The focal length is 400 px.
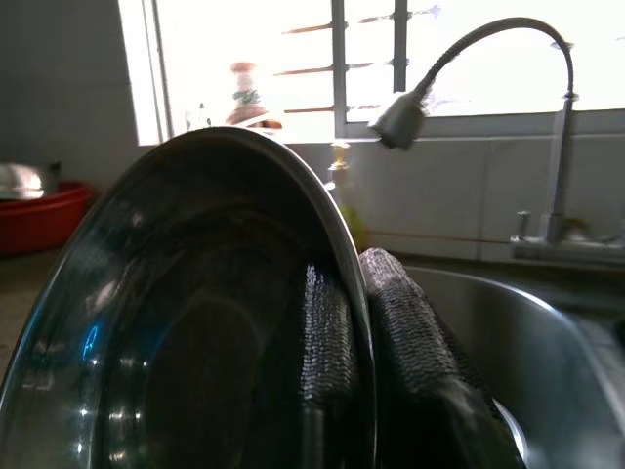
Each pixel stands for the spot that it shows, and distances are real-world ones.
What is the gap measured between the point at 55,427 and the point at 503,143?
0.57m

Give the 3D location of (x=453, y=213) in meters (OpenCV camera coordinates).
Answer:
(0.216, -0.025, 0.604)

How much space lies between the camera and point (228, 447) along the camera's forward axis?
0.14 m

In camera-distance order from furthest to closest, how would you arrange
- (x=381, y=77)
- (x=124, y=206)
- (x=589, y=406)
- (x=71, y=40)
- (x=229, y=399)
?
(x=71, y=40)
(x=381, y=77)
(x=589, y=406)
(x=124, y=206)
(x=229, y=399)

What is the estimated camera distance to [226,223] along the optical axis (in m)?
0.16

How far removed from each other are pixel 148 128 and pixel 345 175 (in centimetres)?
51.4

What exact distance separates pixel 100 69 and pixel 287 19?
0.43 metres

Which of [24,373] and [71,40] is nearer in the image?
[24,373]

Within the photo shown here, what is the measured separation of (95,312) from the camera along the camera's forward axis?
178 millimetres

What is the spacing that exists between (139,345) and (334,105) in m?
0.65

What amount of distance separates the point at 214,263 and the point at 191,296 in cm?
1.9

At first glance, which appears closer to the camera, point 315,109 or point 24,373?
point 24,373

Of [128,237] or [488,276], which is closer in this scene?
[128,237]

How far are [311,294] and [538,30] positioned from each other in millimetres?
475

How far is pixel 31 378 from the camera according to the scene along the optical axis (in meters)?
0.16

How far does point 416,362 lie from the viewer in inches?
2.38

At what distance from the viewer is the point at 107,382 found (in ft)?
0.57

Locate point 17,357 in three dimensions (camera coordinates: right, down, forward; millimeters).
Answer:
(-120, 52, 162)

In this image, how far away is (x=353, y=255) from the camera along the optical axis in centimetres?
8.1

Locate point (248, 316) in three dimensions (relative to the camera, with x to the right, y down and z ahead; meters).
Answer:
(-0.024, 0.033, 0.152)

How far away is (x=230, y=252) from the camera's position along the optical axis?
164mm

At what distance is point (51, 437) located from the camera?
15.9cm

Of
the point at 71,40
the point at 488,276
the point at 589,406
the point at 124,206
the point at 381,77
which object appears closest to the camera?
the point at 124,206
